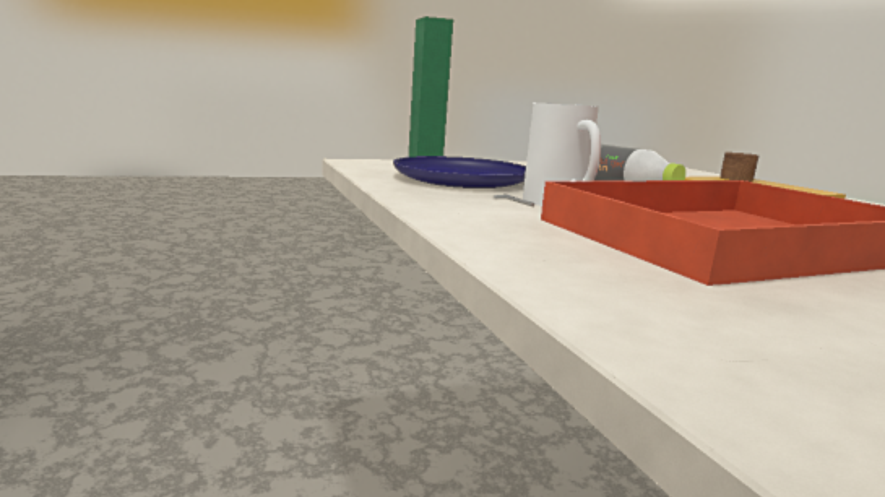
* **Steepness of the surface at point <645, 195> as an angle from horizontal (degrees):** 90 degrees
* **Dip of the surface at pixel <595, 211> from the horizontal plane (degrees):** 90 degrees
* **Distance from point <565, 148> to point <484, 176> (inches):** 4.4 inches
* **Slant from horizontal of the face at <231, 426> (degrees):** 0 degrees
